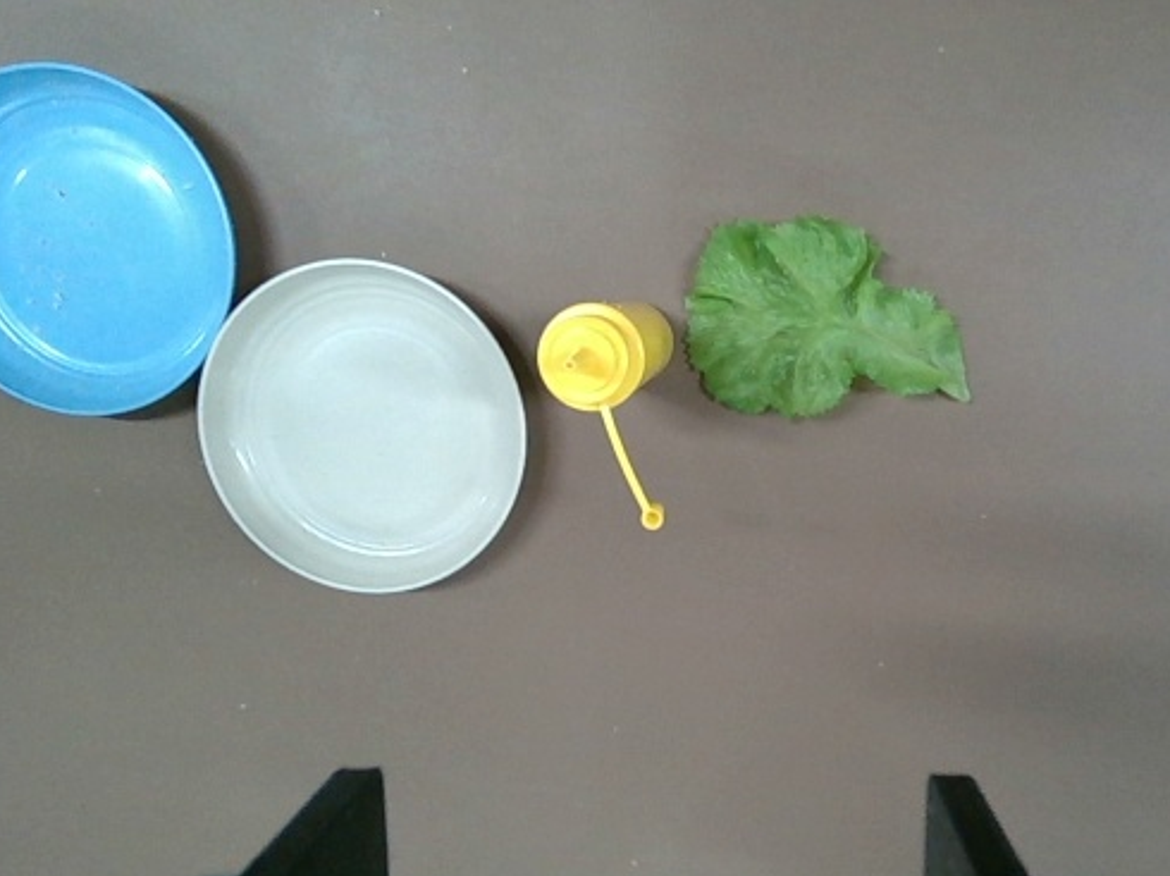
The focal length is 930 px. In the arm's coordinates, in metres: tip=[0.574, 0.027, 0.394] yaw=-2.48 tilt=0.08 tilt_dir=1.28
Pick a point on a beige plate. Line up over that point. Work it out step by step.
Beige plate: pixel (366, 426)
Spot straight below the gripper: (744, 452)
Offset right in the image ≈ -0.227 m
Offset up in the image ≈ 0.019 m
Image right, in the arm's axes = (cos(yaw), sin(yaw)) = (cos(-2.48), sin(-2.48)) = (-0.789, -0.614)
Image up, in the arm's axes = (-sin(yaw), cos(yaw)) = (0.614, -0.789)
Move = offset right · image right + offset up · image up = -0.227 · (-0.789, -0.614) + 0.019 · (0.614, -0.789) = (0.191, 0.124) m
New position = tip + move = (0.574, 0.027) + (0.191, 0.124) = (0.765, 0.151) m
Length of the move = √(0.191² + 0.124²) = 0.228 m
Already lined up (within 0.02 m)? 0.228 ≥ 0.02, so no
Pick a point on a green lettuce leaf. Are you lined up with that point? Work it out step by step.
Green lettuce leaf: pixel (813, 316)
Spot straight below the gripper: (744, 452)
Offset right in the image ≈ 0.039 m
Offset up in the image ≈ 0.080 m
Image right, in the arm's axes = (cos(yaw), sin(yaw)) = (cos(-2.48), sin(-2.48)) = (-0.789, -0.614)
Image up, in the arm's axes = (-sin(yaw), cos(yaw)) = (0.614, -0.789)
Move = offset right · image right + offset up · image up = 0.039 · (-0.789, -0.614) + 0.080 · (0.614, -0.789) = (0.018, -0.087) m
New position = tip + move = (0.574, 0.027) + (0.018, -0.087) = (0.592, -0.060) m
Length of the move = √(0.018² + (-0.087)²) = 0.089 m
Lined up (within 0.02 m)? 0.089 ≥ 0.02, so no
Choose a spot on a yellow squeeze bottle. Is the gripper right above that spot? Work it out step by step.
Yellow squeeze bottle: pixel (600, 356)
Spot straight below the gripper: (744, 452)
Offset right in the image ≈ -0.054 m
Offset up in the image ≈ 0.065 m
Image right, in the arm's axes = (cos(yaw), sin(yaw)) = (cos(-2.48), sin(-2.48)) = (-0.789, -0.614)
Image up, in the arm's axes = (-sin(yaw), cos(yaw)) = (0.614, -0.789)
Move = offset right · image right + offset up · image up = -0.054 · (-0.789, -0.614) + 0.065 · (0.614, -0.789) = (0.083, -0.018) m
New position = tip + move = (0.574, 0.027) + (0.083, -0.018) = (0.657, 0.009) m
Length of the move = √(0.083² + (-0.018)²) = 0.085 m
Lined up (within 0.02 m)? 0.085 ≥ 0.02, so no
